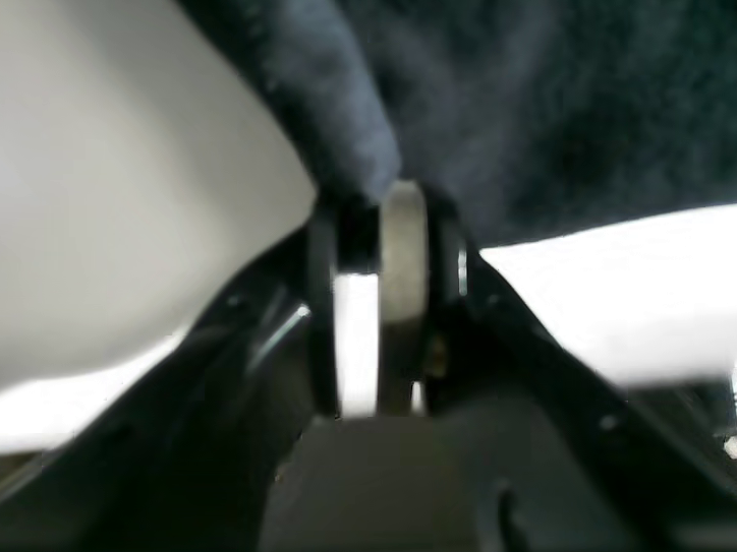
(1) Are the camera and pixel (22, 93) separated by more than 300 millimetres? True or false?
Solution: false
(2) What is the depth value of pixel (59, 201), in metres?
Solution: Roughly 0.152 metres.
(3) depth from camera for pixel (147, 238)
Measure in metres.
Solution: 0.149 metres from the camera.
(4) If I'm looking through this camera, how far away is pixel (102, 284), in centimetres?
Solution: 15.7 centimetres from the camera.
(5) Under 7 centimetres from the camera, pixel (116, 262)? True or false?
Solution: false
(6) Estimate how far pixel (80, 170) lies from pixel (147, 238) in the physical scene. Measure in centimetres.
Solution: I'd say 2.5 centimetres.
